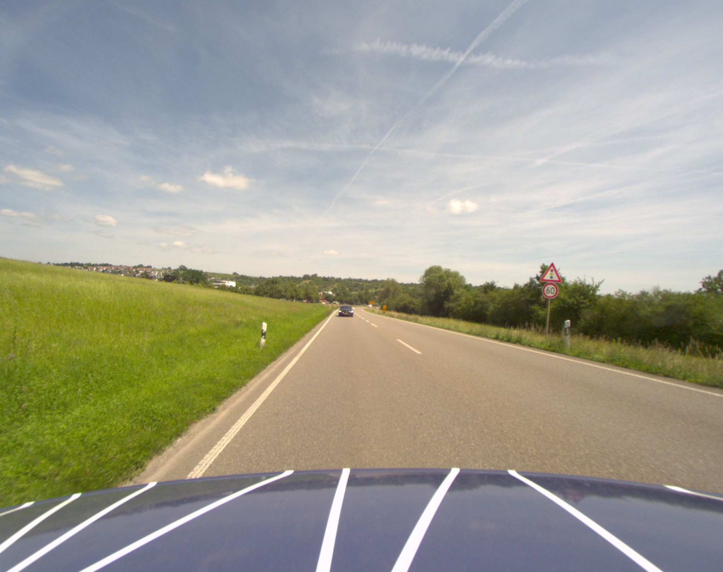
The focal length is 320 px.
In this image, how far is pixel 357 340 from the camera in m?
14.5

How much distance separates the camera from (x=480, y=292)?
71.3m

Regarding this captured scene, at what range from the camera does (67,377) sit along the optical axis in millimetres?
5043

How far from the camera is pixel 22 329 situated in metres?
7.33

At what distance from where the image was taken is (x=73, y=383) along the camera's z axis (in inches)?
196

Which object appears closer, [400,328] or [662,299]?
[400,328]

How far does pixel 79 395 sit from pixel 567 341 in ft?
39.4

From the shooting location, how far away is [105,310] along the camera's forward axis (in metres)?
11.3

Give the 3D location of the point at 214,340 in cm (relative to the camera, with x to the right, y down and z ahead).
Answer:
(-538, 197, 1139)

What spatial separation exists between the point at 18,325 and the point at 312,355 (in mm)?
7426

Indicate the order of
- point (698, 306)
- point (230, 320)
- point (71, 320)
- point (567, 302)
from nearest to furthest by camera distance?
point (71, 320)
point (230, 320)
point (698, 306)
point (567, 302)

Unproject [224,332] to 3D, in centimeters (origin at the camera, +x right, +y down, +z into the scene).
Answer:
(-595, 202, 1359)

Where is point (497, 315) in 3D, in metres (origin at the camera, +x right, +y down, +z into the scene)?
(24.26, 5.52, 59.18)

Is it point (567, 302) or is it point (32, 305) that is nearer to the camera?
point (32, 305)

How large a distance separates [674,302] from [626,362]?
31956 mm

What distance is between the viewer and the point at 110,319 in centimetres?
962

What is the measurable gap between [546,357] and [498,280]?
66044 mm

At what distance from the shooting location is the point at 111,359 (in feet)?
22.2

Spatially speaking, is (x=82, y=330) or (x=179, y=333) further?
(x=179, y=333)

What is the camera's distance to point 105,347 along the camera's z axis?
7.28m

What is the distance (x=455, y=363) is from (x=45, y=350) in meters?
9.42

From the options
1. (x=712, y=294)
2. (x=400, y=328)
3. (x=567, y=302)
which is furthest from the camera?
(x=567, y=302)

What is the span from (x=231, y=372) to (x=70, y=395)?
2776 mm
